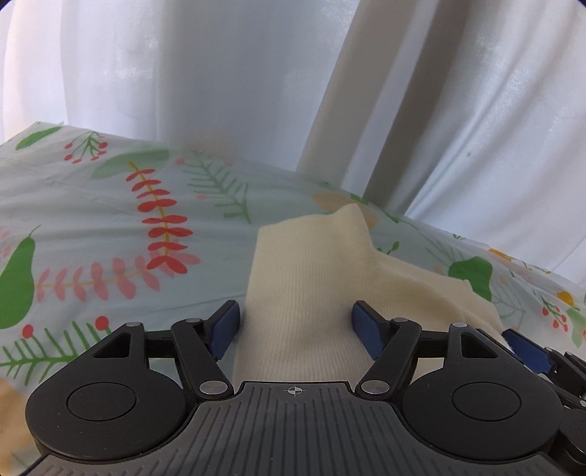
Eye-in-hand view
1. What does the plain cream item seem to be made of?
It seems to be made of soft fabric.
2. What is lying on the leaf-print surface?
A bunched-up cream cloth item is lying on the leaf-print surface.
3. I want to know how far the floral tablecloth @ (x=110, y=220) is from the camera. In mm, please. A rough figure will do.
approx. 183 millimeters
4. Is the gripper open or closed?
It is open.
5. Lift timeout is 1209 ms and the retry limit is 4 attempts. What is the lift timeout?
The lift timeout is 1209 ms.
